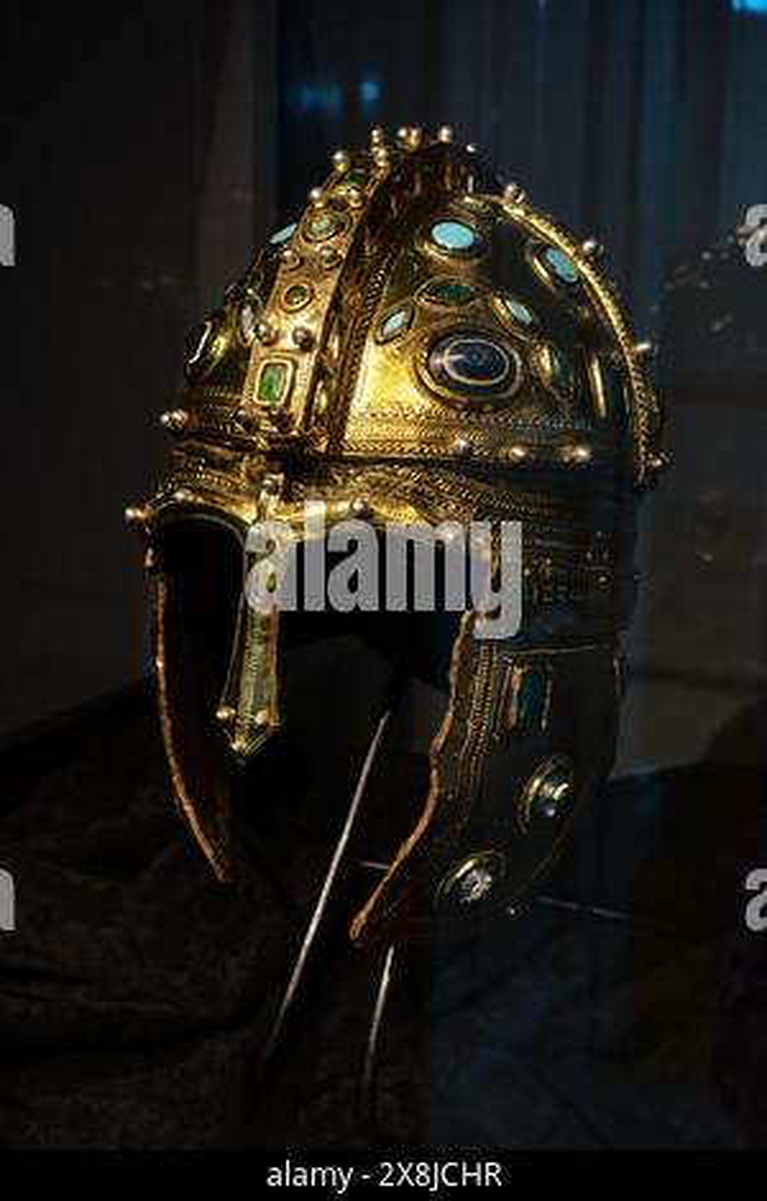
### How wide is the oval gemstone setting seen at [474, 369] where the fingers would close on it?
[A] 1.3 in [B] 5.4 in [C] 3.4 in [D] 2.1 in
A

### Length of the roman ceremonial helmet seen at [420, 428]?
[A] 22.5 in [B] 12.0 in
B

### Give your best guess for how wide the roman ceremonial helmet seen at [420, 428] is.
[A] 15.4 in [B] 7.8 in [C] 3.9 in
B

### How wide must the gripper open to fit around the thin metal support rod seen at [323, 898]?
0.2 in

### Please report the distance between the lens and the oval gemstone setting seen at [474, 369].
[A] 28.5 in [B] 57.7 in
A

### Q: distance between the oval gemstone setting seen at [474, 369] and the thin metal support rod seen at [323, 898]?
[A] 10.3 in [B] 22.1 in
A

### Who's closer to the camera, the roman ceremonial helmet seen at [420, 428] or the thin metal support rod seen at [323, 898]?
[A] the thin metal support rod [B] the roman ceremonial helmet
B

